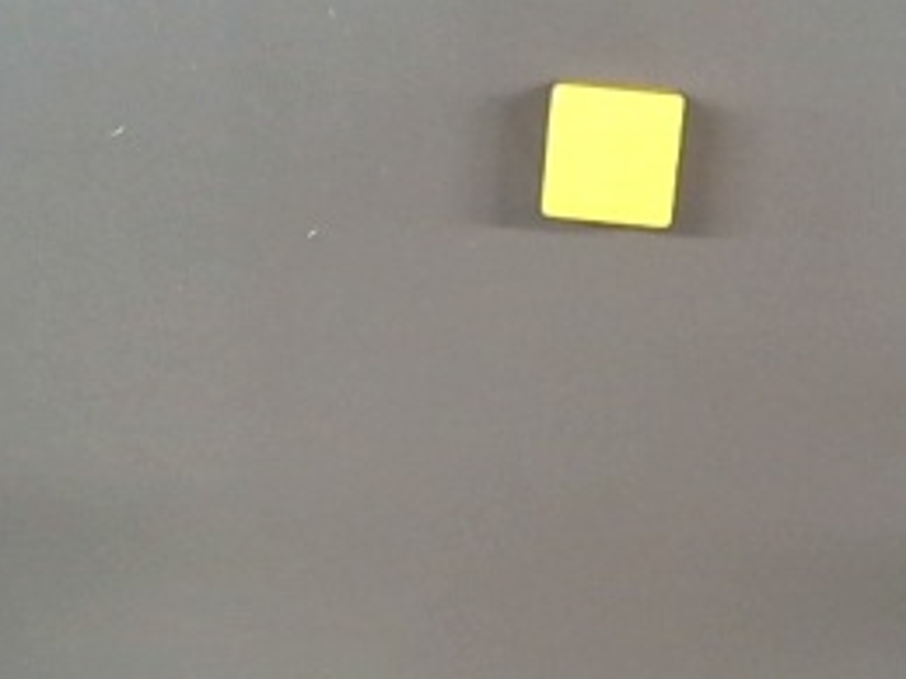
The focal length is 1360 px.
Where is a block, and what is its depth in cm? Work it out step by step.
Pixel: (613, 138)
Edge pixels: (545, 149), (678, 161)
Apparent size = √((678 − 545)² + (161 − 149)²) = 134 px
True size ≈ 5.0 cm
Distance = focal length × true size ÷ apparent size = 1360 × 5.0 ÷ 134 = 50.7 cm
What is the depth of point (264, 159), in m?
0.562
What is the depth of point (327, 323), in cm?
57.8
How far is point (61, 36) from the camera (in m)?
0.553
